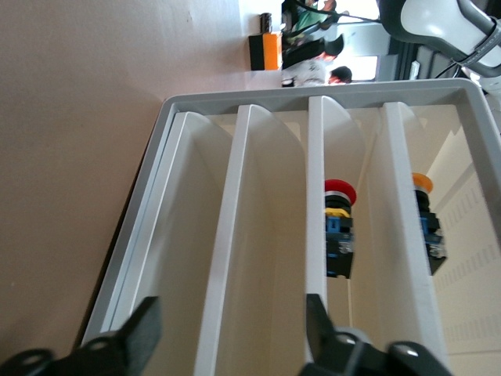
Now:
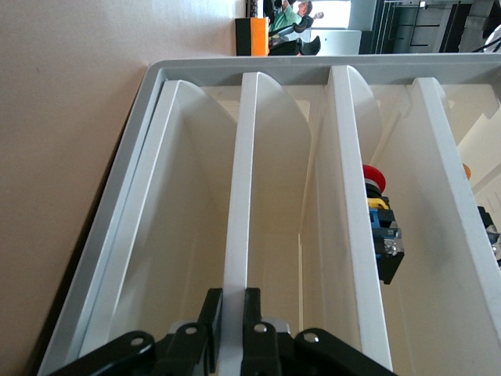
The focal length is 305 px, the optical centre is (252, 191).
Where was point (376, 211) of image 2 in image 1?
[338, 219]
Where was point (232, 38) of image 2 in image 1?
[246, 55]
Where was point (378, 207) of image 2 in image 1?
[340, 215]
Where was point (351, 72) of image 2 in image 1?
[327, 101]
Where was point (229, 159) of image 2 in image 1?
hidden
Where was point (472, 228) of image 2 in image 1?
[411, 233]
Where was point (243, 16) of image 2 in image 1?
[258, 31]
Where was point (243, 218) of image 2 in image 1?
[230, 226]
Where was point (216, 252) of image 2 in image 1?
hidden
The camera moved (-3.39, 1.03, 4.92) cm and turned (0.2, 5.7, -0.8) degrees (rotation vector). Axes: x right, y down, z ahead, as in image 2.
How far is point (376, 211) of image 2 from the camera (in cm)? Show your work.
In image 1: (338, 219)
Lens distortion: small
Without the rotation = (338, 219) rotated by (-0.2, -5.7, 0.8) degrees = (306, 220)
Shift in x = 306 - 376 = -70 px
Pixels from centre = 306 - 252 = 54 px
Depth = (focal length * move right - pixels from centre * move ahead) / shift = (305 * (-3.39) - 54 * 4.92) / (-70) = (-1033.95 - 265.68) / (-70) = -1299.63 / (-70) = 18.6 cm
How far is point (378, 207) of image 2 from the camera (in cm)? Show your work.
In image 1: (340, 215)
Lens distortion: small
Without the rotation = (340, 215) rotated by (-0.2, -5.7, 0.8) degrees = (308, 216)
Shift in x = 308 - 378 = -70 px
Pixels from centre = 308 - 252 = 56 px
Depth = (focal length * move right - pixels from centre * move ahead) / shift = (305 * (-3.39) - 56 * 4.92) / (-70) = (-1033.95 - 275.52) / (-70) = -1309.47 / (-70) = 18.7 cm
